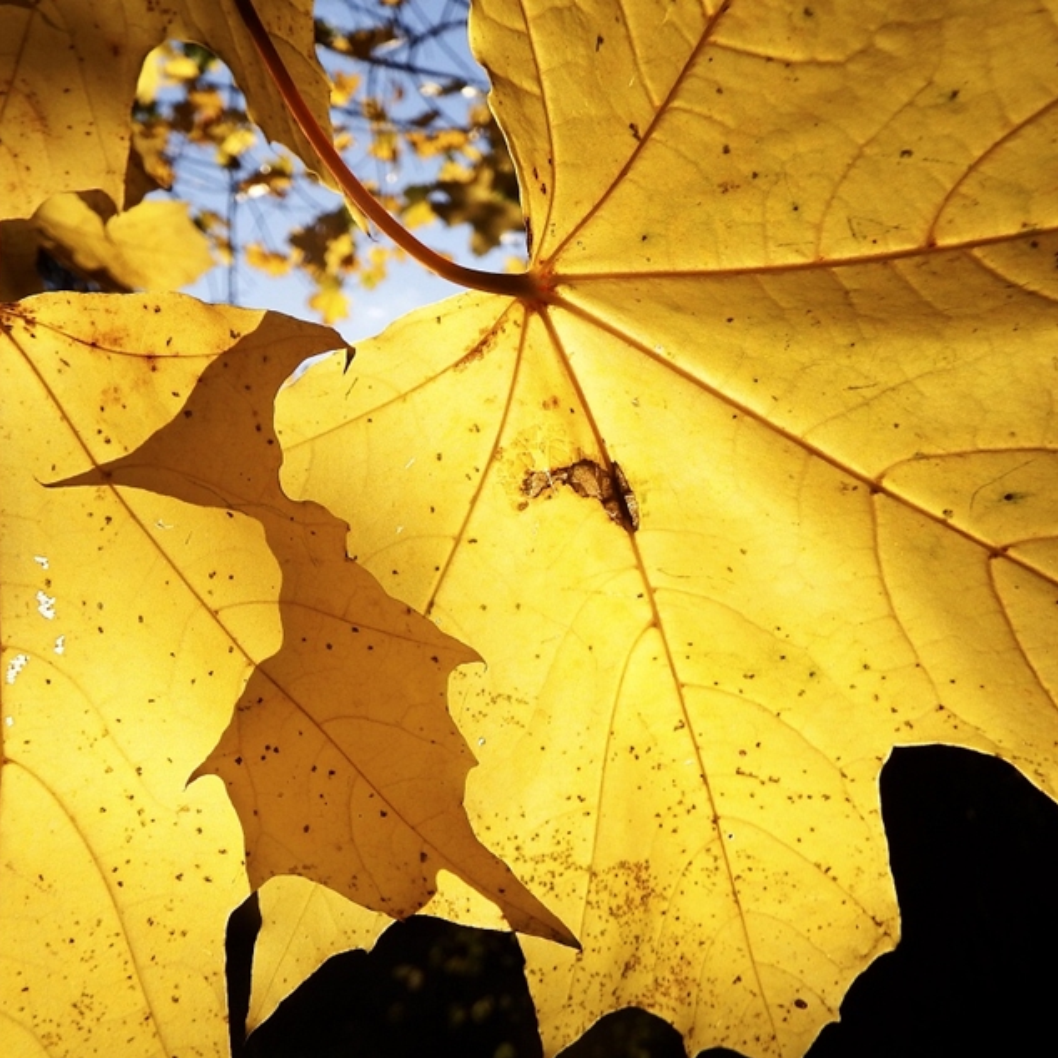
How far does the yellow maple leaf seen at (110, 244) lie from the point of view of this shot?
0.269m
